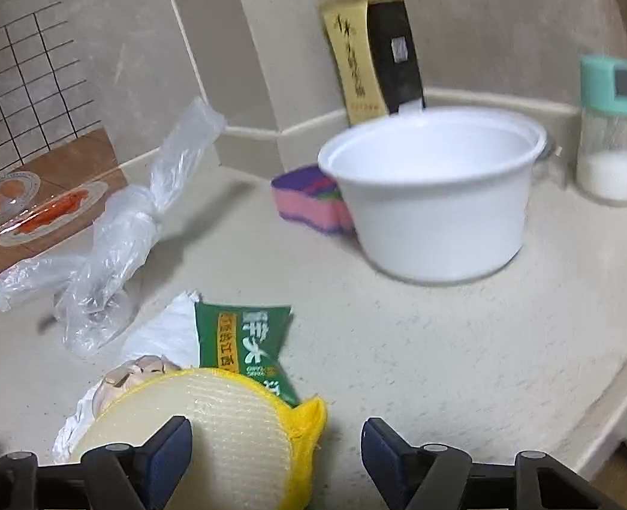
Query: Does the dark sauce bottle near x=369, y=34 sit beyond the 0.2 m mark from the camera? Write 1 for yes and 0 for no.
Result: 1
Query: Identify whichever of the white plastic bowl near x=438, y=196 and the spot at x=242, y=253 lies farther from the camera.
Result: the spot at x=242, y=253
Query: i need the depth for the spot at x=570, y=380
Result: 0.184 m
